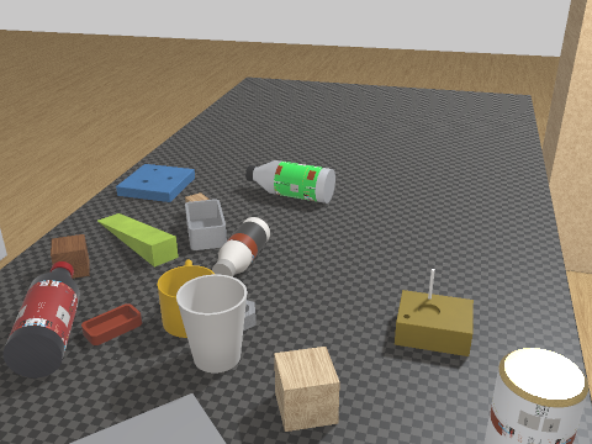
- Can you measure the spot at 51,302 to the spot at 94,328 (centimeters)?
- 7.1 cm
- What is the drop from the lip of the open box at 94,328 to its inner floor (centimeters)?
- 1.0 cm
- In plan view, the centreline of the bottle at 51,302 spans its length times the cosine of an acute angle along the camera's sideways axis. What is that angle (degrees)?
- 82°
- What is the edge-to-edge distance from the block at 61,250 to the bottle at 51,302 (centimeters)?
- 2.4 cm
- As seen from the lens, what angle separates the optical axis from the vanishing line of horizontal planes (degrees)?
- 28°
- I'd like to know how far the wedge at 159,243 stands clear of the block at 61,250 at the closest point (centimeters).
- 6.5 cm
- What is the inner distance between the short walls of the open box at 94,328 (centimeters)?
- 6.1 cm
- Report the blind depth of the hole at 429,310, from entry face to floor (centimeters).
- 0.5 cm
